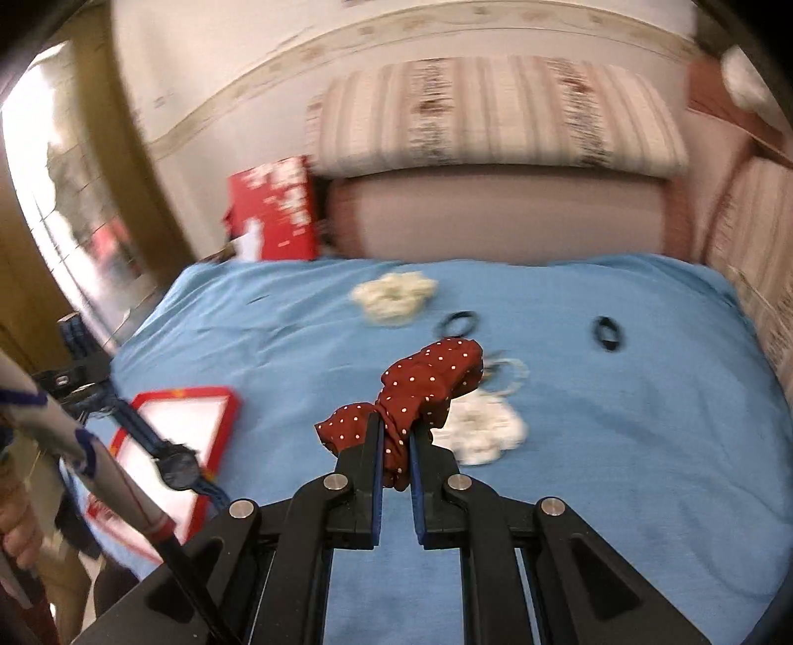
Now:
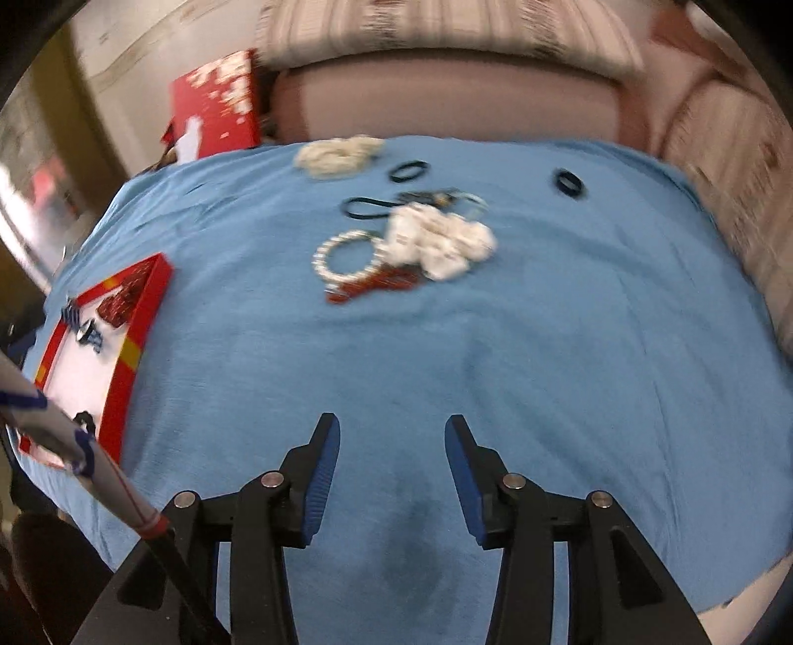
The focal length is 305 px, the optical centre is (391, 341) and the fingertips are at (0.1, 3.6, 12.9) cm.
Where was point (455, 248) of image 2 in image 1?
[488, 441]
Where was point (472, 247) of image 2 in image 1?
[503, 441]
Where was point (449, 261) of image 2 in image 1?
[482, 453]
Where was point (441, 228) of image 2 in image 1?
[477, 417]
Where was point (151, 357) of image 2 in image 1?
[223, 485]
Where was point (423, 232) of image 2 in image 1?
[460, 426]
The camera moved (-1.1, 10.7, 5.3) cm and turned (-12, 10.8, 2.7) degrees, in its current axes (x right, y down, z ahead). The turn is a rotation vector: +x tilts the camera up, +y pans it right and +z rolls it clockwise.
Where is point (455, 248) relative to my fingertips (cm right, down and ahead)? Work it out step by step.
Same point in image 1: (488, 441)
Lens distortion: too large to triangulate
Estimated depth ≈ 23.4 cm
Right of the camera ≈ 5.1 cm
Down from the camera ≈ -7.5 cm
Offset = (right, down, depth) - fingertips = (5.1, -7.5, 23.4) - (0.1, 3.6, 12.9) = (5.0, -11.1, 10.5) cm
Between the fingers? no
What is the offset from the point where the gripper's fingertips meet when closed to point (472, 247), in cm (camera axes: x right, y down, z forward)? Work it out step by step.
Same point in image 1: (503, 441)
Lens distortion: too large to triangulate
Estimated depth ≈ 23.1 cm
Right of the camera ≈ 6.5 cm
Down from the camera ≈ -7.6 cm
Offset = (right, down, depth) - fingertips = (6.5, -7.6, 23.1) - (0.1, 3.6, 12.9) = (6.4, -11.2, 10.2) cm
Between the fingers? no
